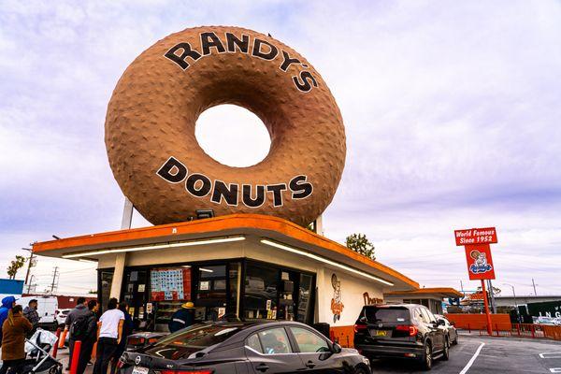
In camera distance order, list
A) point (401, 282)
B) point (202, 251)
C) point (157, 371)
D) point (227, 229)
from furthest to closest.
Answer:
point (401, 282) → point (202, 251) → point (227, 229) → point (157, 371)

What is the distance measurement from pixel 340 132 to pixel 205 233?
5.75 meters

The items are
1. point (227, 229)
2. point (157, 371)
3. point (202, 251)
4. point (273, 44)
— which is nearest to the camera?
point (157, 371)

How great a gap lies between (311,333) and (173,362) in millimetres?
2258

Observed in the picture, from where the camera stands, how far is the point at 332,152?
11438mm

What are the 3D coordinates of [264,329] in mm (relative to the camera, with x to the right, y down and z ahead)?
(-197, 1714, 4719)

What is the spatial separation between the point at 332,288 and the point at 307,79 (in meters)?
6.91

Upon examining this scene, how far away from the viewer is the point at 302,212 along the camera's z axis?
10.7 m

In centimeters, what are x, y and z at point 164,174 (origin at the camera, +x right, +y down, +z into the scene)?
(-282, -31, 951)

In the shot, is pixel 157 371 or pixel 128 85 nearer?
pixel 157 371

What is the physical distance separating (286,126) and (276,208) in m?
2.66

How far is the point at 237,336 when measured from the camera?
439cm

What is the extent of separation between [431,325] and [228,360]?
8171mm

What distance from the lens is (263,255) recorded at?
973 cm

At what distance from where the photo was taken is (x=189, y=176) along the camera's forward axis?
31.3ft

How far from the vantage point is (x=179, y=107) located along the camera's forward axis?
408 inches

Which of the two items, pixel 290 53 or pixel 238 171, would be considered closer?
pixel 238 171

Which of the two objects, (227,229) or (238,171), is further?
(238,171)

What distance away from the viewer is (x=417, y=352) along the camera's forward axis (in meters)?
9.07

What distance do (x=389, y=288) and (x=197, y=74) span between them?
16962 millimetres

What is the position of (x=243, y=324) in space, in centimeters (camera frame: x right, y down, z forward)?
(-45, 166, 474)

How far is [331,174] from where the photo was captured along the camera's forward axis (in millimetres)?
11391

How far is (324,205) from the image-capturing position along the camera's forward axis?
11.5 m
